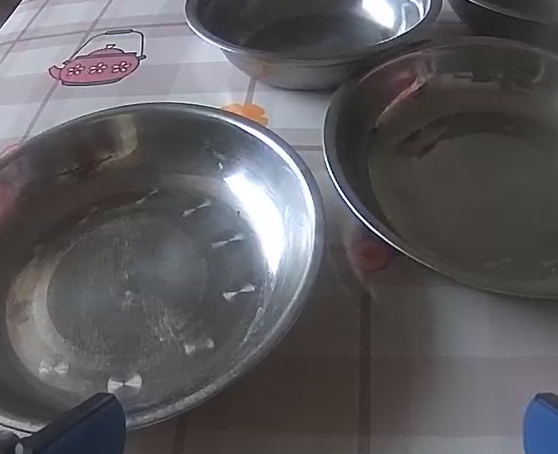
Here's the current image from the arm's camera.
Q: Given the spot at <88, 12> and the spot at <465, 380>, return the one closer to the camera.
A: the spot at <465, 380>
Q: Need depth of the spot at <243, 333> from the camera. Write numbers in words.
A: twenty-six centimetres
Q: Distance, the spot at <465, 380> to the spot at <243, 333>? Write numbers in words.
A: ten centimetres
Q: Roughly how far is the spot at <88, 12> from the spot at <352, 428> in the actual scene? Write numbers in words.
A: forty-two centimetres
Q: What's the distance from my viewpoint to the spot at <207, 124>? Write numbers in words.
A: thirty-two centimetres
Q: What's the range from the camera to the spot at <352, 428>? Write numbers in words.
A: twenty-four centimetres
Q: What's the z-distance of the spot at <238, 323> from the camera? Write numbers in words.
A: twenty-seven centimetres
